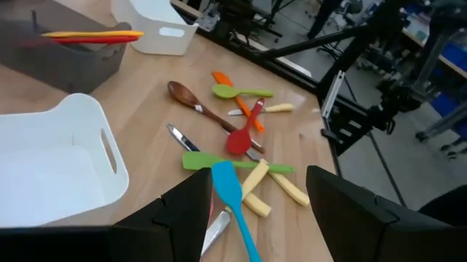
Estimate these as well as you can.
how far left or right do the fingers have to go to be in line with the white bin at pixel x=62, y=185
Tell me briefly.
Estimate: 20.0 cm to the left.

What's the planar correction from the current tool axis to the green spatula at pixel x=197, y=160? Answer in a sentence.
It's 6.7 cm to the left and 10.2 cm down.

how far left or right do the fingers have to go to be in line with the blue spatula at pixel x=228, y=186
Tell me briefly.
Estimate: 2.1 cm to the left.

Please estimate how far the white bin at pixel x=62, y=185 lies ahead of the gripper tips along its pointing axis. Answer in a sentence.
The white bin at pixel x=62, y=185 is 12.4 cm ahead.

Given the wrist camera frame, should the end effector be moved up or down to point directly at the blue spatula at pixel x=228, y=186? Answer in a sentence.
Camera frame says down.

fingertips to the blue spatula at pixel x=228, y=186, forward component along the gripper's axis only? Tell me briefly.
18.0 cm ahead.

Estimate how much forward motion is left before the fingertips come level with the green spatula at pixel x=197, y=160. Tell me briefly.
21.9 cm or so.

